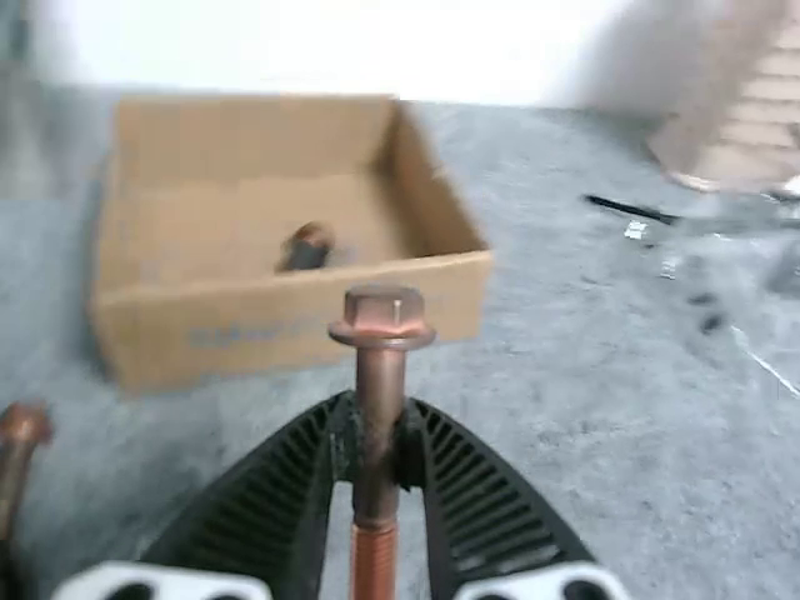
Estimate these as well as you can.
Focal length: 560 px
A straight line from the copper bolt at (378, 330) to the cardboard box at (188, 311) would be 11.8 cm long.
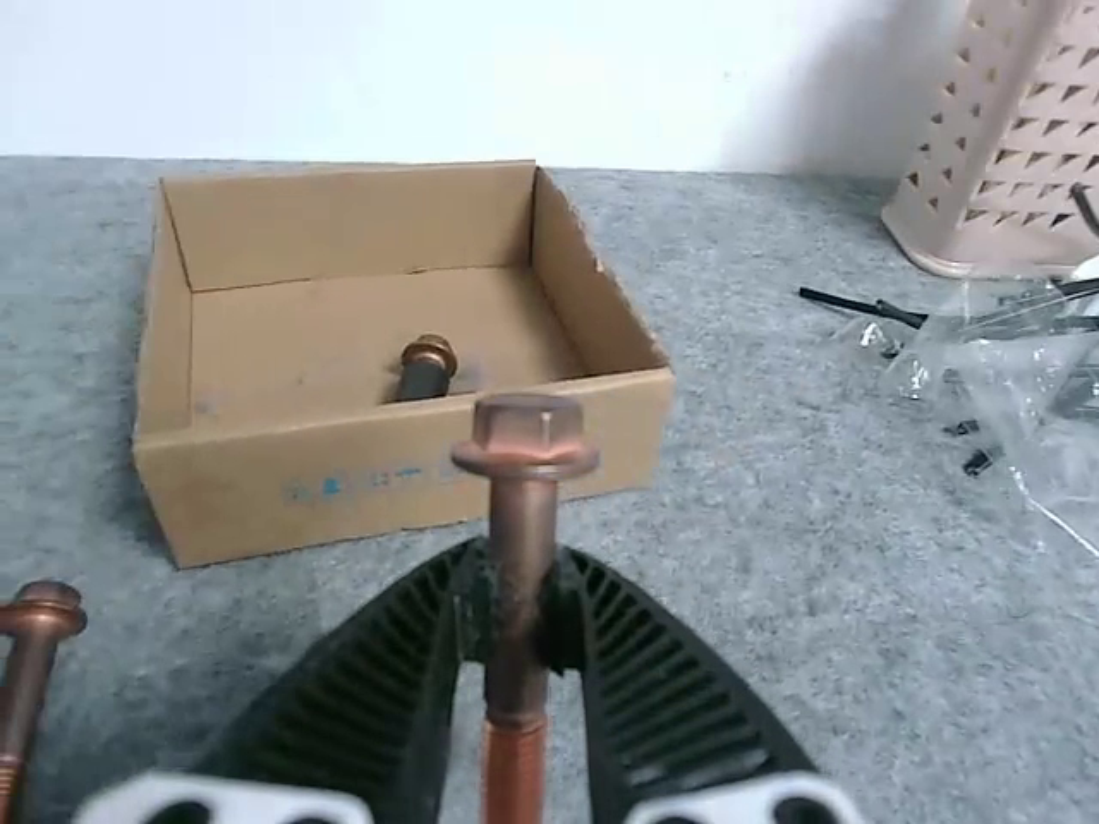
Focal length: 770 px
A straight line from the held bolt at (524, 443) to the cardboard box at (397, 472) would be 12.2 cm long.
